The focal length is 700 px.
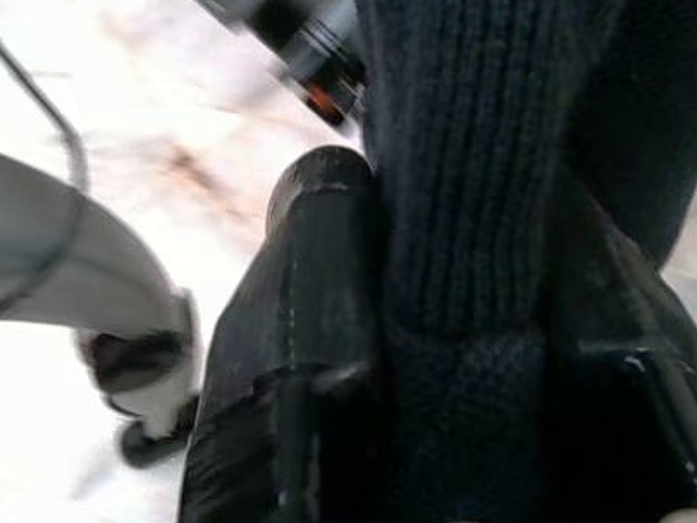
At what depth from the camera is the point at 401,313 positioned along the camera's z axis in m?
0.061

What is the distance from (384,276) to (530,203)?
1.5cm

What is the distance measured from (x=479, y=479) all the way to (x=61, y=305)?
0.415 m

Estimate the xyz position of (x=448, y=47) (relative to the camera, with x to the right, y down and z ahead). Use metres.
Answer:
(0.008, -0.018, 0.056)

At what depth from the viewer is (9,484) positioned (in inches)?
36.44

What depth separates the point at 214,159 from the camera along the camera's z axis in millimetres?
1105

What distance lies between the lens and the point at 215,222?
1047 mm

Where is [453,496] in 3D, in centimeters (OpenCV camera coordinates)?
(0.9, 2.0, 6.2)

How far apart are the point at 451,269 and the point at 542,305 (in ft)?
0.033

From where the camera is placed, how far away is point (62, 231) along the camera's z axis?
0.409 metres

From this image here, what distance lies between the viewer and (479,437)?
0.061 m

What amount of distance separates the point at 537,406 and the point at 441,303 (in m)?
0.013

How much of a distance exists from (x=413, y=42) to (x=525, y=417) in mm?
34

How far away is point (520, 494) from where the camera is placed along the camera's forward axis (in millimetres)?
63

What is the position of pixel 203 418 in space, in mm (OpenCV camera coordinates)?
(-13, 14, 63)

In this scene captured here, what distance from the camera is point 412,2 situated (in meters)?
0.059

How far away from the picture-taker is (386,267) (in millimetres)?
65
